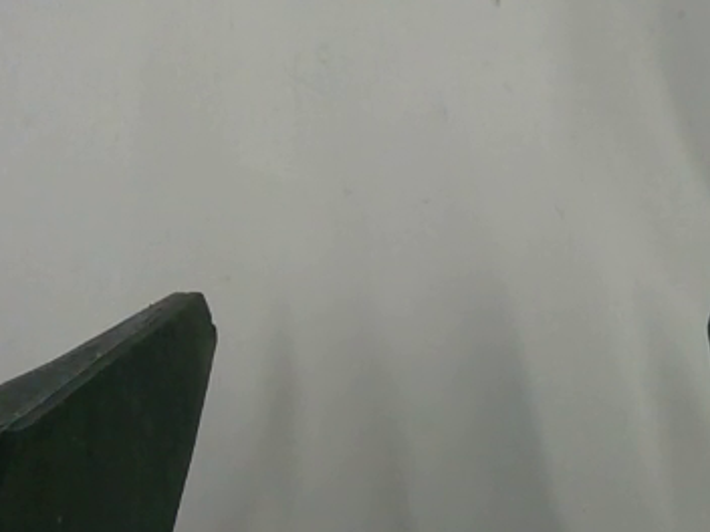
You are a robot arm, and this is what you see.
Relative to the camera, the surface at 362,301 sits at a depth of 22.7 centimeters.
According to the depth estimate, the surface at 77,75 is 26.8 centimeters from the camera.
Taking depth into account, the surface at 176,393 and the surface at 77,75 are 16.1 centimeters apart.
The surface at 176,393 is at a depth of 13.6 centimeters.
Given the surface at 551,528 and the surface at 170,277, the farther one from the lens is the surface at 170,277.
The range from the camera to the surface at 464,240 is 23.4 centimeters.
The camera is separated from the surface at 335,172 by 24.6 centimeters.
